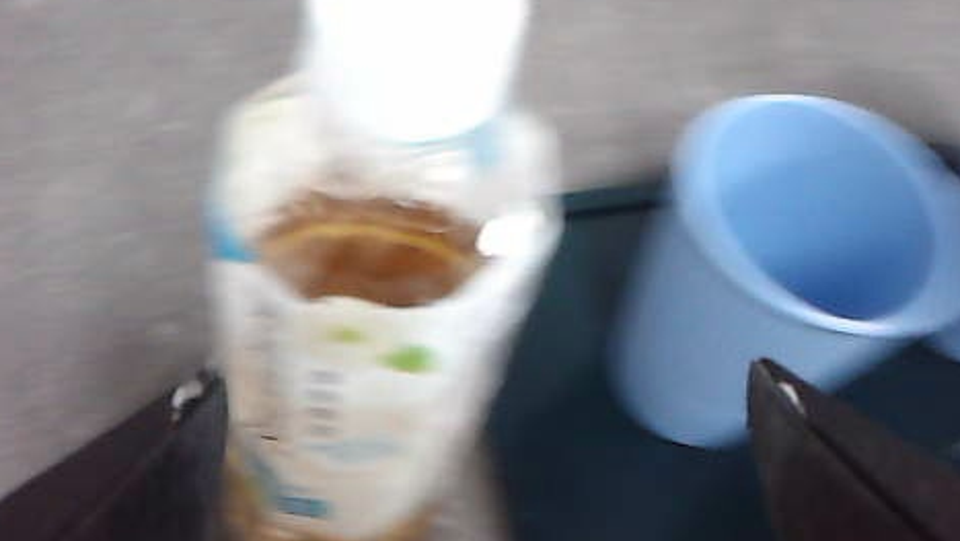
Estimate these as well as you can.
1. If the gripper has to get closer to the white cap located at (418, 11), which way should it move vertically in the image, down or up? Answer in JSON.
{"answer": "up"}
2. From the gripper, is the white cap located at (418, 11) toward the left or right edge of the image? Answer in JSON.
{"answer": "left"}
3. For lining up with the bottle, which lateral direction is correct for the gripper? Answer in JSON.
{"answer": "left"}
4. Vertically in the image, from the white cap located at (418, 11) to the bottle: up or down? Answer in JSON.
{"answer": "down"}
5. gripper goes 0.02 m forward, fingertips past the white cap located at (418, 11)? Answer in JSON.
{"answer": false}
